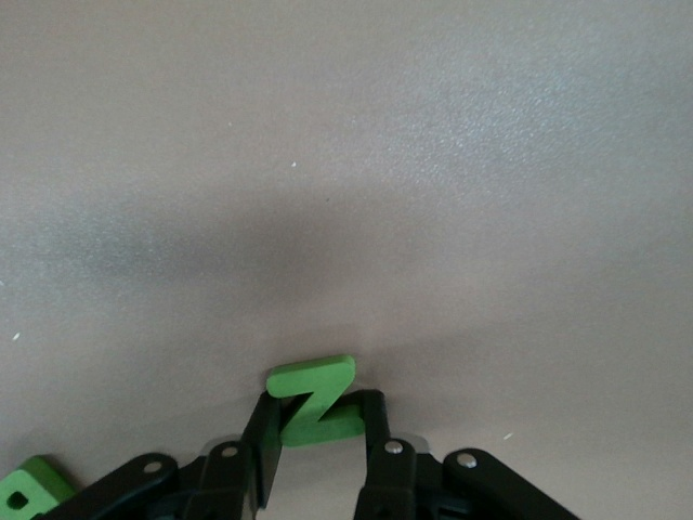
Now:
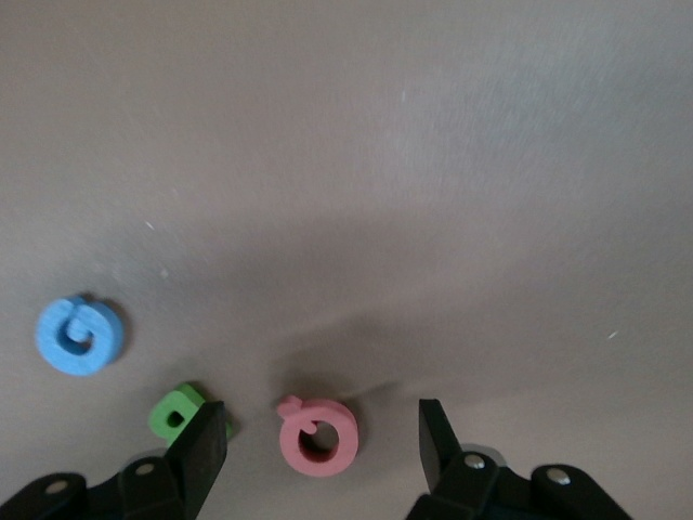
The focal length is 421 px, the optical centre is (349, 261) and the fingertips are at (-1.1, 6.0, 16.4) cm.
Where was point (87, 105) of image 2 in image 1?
out of view
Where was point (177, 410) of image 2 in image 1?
[20, 490]
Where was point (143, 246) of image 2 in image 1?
out of view
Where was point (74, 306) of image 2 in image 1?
out of view
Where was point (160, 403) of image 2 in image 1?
[2, 483]
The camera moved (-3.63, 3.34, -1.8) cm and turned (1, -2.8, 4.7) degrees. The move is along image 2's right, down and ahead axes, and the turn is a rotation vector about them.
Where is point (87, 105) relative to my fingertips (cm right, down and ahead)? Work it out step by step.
Match in image 1: out of view, so can't triangulate
Depth by eye ≈ 16.4 cm
Right of the camera ≈ -10.4 cm
Down from the camera ≈ -6.2 cm
From the fingertips = (right, down, depth) - fingertips = (-10.4, -6.2, 16.4) - (-1.1, 6.0, 16.4) = (-9.3, -12.2, 0.0) cm
Is that point where the fingertips would close? no
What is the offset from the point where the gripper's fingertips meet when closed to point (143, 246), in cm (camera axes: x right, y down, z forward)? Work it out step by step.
Match in image 1: out of view, so can't triangulate
Depth by eye ≈ 17.2 cm
Right of the camera = (x - centre x) · depth / focal length = (143 - 349) · 17.2 / 421 = -8.4 cm
Down from the camera = (y - centre y) · depth / focal length = (246 - 261) · 17.2 / 421 = -0.6 cm
From the fingertips = (right, down, depth) - fingertips = (-8.4, -0.6, 17.2) - (-1.1, 6.0, 16.4) = (-7.3, -6.6, 0.8) cm
Is that point where the fingertips would close? no
